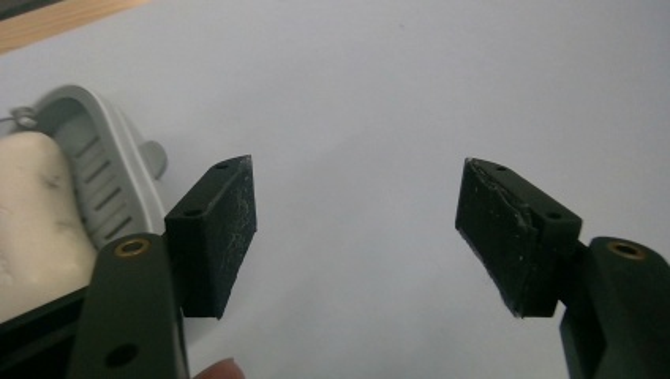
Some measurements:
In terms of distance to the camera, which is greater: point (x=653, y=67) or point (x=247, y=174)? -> Point (x=653, y=67).
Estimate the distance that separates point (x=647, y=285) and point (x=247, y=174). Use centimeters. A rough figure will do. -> 9 centimeters.
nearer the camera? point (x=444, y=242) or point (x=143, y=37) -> Point (x=444, y=242).
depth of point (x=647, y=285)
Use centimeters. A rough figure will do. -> 6 centimeters.
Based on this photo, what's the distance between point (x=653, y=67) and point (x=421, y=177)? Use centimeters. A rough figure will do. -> 23 centimeters.
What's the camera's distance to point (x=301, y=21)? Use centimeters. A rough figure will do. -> 27 centimeters.
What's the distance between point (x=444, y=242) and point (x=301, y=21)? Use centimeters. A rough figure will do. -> 20 centimeters.
